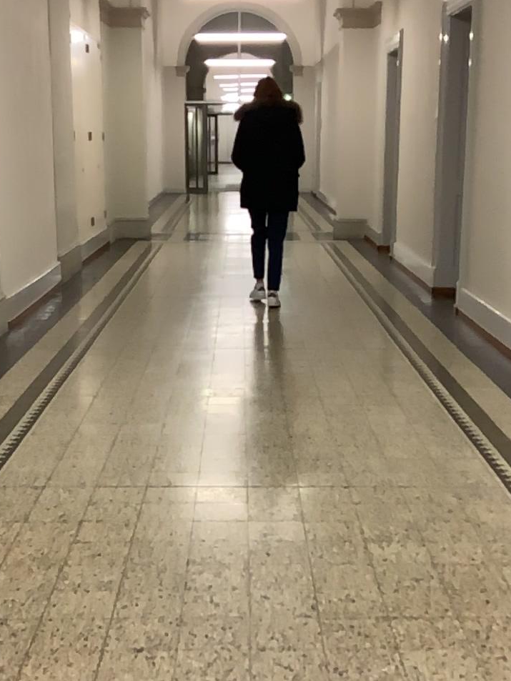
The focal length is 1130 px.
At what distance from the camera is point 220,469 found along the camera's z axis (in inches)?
181

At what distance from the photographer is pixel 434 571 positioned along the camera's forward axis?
3593mm

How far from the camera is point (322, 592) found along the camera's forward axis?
342cm

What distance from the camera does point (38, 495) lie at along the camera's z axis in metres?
4.26

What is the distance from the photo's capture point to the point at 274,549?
12.3 ft

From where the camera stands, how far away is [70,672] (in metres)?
2.92

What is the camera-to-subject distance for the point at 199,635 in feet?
10.3
